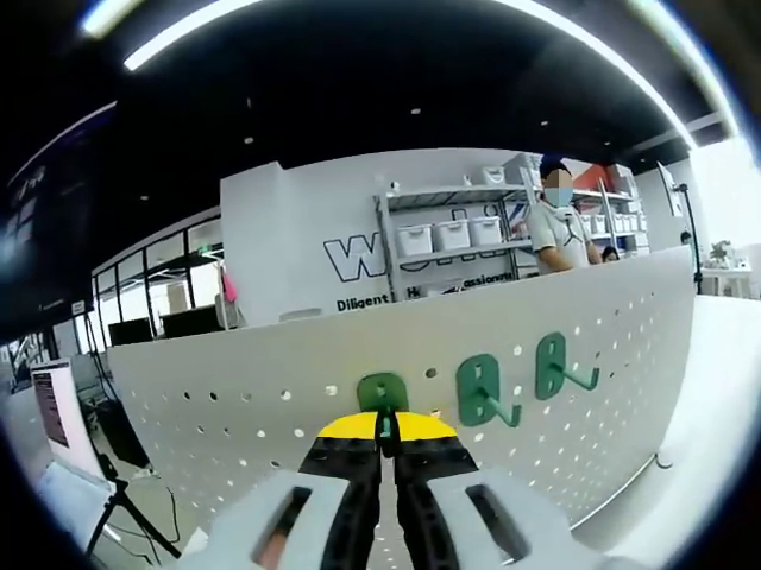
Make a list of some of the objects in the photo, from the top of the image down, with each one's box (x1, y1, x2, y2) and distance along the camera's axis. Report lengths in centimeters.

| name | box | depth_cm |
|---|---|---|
| white storage bin | [478, 166, 505, 185] | 225.5 |
| metal shelving unit | [375, 169, 535, 302] | 200.8 |
| white storage bin | [468, 216, 503, 246] | 217.5 |
| white storage bin | [433, 220, 471, 251] | 212.1 |
| white storage bin | [397, 224, 433, 258] | 203.1 |
| computer monitor | [162, 305, 224, 338] | 262.8 |

